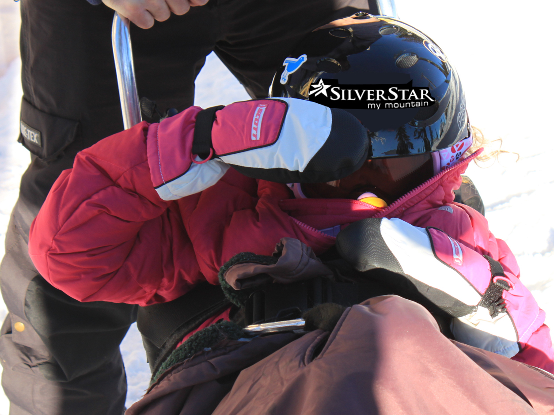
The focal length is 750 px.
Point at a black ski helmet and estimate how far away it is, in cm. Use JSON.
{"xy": [380, 83], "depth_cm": 91.4}
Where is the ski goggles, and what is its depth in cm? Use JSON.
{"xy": [386, 176], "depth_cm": 92.1}
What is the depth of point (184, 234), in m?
0.897
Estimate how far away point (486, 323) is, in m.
0.821
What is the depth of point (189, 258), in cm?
87.8
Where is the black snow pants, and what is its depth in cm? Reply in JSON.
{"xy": [77, 118], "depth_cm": 97.7}
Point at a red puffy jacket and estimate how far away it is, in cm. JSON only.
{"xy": [223, 224], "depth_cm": 88.2}
